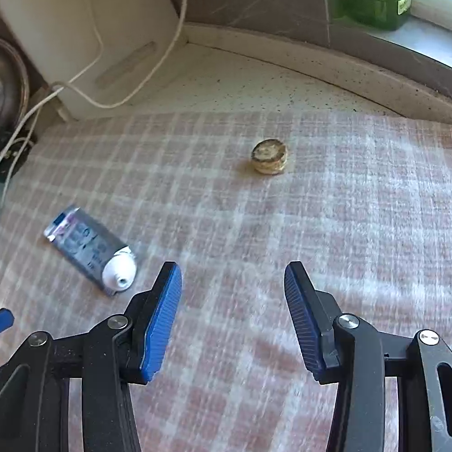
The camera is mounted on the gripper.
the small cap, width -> about 0.035 metres
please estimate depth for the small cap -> about 0.260 metres
